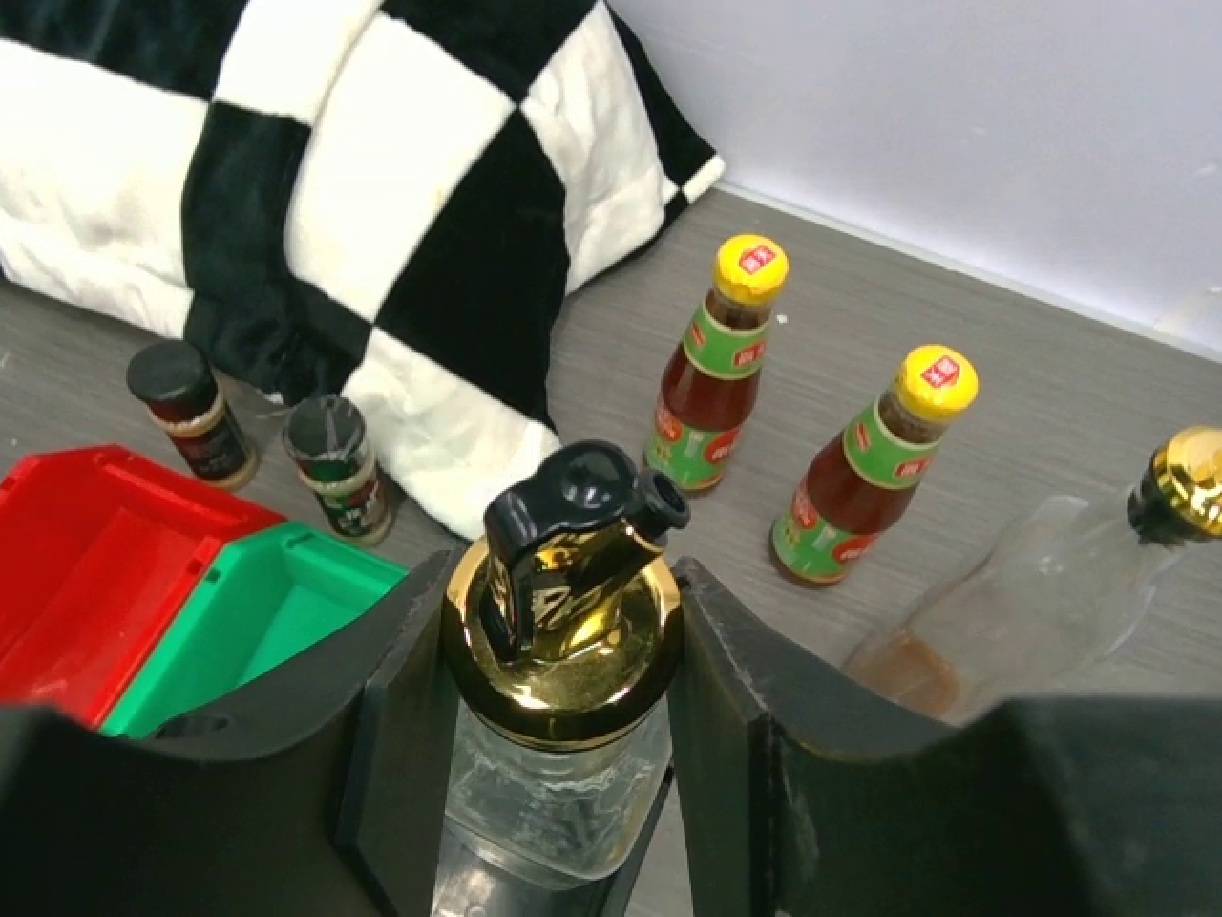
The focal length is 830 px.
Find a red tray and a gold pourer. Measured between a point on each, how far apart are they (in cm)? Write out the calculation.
Red tray: at (31, 619), depth ~ 45.5 cm
Gold pourer: at (560, 616), depth ~ 11.8 cm
Difference across the image ~ 30.7 cm
Depth difference = 45.5 - 11.8 = 33.7 cm
Total distance = sqrt(difference across the image**2 + depth difference**2) = sqrt(30.7**2 + 33.7**2) = 45.6 cm
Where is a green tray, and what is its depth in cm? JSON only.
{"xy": [291, 583], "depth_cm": 47.0}
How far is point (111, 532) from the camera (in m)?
0.487
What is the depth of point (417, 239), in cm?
42.7
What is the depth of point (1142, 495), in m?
0.260
